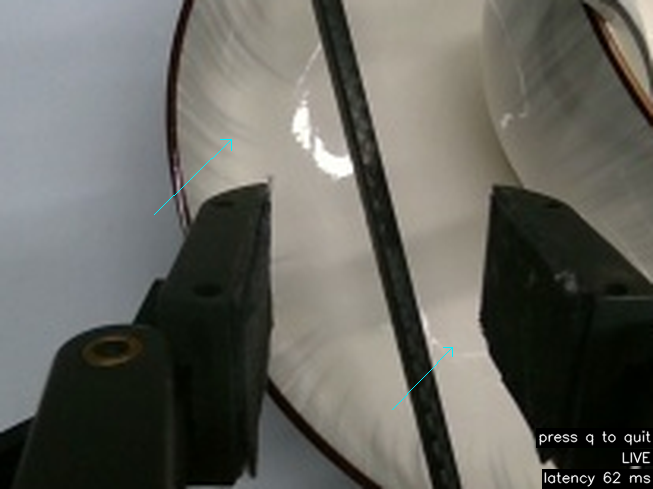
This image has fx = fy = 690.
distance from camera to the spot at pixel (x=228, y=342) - 0.074 metres
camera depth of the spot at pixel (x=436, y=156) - 0.173 metres
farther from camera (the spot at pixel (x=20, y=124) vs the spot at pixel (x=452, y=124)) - the spot at pixel (x=452, y=124)
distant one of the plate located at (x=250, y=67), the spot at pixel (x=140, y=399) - the plate located at (x=250, y=67)
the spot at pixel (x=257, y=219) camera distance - 0.094 metres
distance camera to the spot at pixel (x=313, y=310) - 0.144 metres
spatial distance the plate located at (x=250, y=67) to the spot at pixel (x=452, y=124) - 0.056 metres
